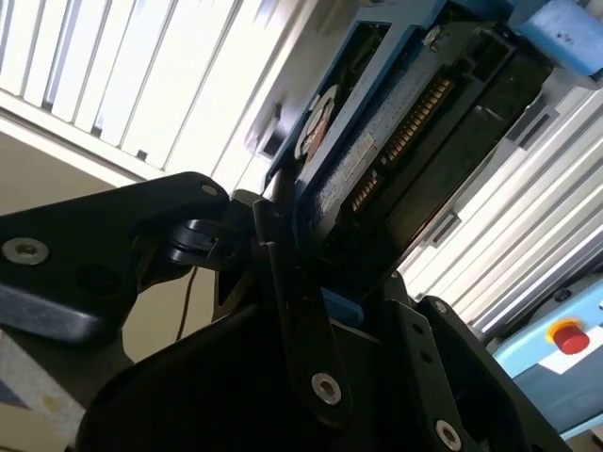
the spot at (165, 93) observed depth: 300 millimetres
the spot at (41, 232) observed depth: 74 millimetres
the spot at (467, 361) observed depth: 104 millimetres
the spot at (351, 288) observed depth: 117 millimetres
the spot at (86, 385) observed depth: 62 millimetres
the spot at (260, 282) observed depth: 96 millimetres
